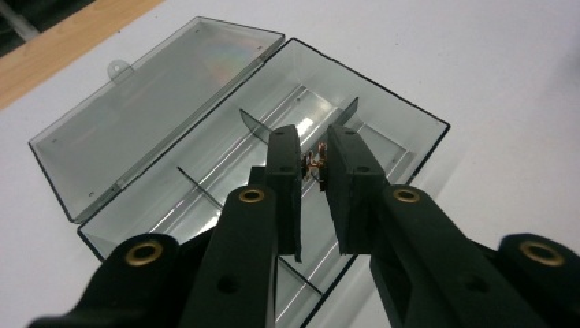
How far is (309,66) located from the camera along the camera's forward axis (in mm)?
223

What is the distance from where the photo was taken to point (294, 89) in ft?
0.812

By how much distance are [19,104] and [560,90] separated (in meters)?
0.458

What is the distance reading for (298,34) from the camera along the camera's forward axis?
11.08 inches

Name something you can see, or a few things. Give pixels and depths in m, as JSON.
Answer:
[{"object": "lid", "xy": [151, 103], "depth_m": 0.251}, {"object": "box", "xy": [393, 111], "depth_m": 0.198}]

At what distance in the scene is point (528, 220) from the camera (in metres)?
0.192

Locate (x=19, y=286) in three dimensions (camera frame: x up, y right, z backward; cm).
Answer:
(-8.0, -17.8, -19.4)

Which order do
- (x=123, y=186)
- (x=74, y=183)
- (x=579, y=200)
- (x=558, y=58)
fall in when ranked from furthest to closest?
1. (x=558, y=58)
2. (x=74, y=183)
3. (x=579, y=200)
4. (x=123, y=186)

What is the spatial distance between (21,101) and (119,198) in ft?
0.612

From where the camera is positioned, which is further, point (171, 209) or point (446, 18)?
point (446, 18)

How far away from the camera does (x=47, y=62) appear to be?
0.957ft

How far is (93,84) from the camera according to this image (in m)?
0.268

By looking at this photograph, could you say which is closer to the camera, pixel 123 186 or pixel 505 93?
pixel 123 186

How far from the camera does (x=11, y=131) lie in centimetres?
25.2

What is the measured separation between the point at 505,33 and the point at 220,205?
0.952 feet

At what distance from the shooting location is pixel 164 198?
0.211 metres

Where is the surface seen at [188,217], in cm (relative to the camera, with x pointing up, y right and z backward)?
(-3.7, -7.0, -20.5)
